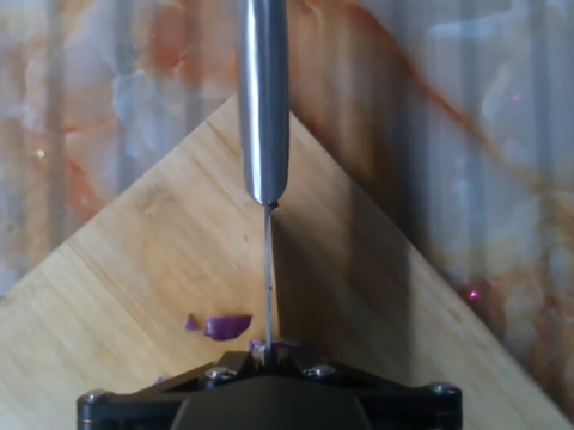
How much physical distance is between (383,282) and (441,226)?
0.165 feet

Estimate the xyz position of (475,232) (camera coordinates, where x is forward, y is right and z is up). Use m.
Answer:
(0.310, 0.107, -0.010)

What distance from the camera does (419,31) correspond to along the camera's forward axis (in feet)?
1.03

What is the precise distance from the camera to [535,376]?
12.07 inches

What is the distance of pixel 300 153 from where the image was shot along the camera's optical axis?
0.29 m

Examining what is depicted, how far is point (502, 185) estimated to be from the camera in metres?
0.31

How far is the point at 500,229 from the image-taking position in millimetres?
310

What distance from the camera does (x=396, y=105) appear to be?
1.026 ft

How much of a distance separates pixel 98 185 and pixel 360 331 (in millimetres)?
170

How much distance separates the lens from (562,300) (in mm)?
308

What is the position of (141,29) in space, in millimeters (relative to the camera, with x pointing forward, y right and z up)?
(315, -85, 109)

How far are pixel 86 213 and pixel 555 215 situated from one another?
0.879 ft

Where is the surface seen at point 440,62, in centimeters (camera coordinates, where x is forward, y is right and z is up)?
(31.4, 8.9, 8.8)

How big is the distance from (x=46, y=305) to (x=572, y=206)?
29.7cm

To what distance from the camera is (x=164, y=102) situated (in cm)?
31.3

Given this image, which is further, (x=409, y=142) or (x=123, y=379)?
(x=409, y=142)

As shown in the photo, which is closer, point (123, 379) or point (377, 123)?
point (123, 379)

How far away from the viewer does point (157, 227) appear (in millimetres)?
293

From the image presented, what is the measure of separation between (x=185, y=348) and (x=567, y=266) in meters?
0.22

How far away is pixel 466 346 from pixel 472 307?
26 mm
